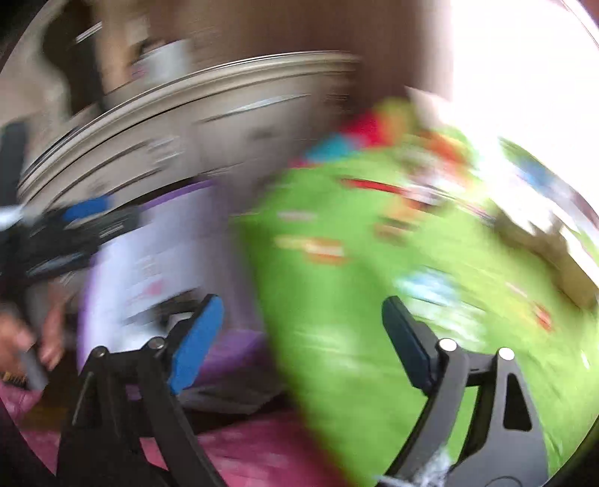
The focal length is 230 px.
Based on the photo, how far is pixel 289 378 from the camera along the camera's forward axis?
156mm

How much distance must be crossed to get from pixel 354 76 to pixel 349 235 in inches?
15.71

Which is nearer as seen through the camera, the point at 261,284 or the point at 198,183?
the point at 261,284

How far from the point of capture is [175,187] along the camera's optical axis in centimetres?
42.8

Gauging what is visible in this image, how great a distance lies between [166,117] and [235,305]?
0.353 meters

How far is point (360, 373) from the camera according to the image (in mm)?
150

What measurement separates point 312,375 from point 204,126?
42.4 cm

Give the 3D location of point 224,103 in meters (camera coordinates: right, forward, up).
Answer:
(-0.143, 0.357, 0.239)

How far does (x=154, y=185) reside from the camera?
0.403m

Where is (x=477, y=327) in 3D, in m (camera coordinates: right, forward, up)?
(0.164, 0.157, -0.088)

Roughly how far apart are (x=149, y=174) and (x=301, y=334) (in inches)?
16.89

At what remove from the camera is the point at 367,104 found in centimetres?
44.4

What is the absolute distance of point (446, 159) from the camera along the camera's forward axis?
0.330 metres

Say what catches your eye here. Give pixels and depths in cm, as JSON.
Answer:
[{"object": "green cartoon cloth", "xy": [356, 300], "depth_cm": 19.5}, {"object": "purple box", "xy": [165, 210], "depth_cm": 38.1}]

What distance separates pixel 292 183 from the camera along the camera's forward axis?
10.81 inches

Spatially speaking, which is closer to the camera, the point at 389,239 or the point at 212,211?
the point at 389,239

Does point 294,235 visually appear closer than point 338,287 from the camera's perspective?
No

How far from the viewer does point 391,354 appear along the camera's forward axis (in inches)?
6.19
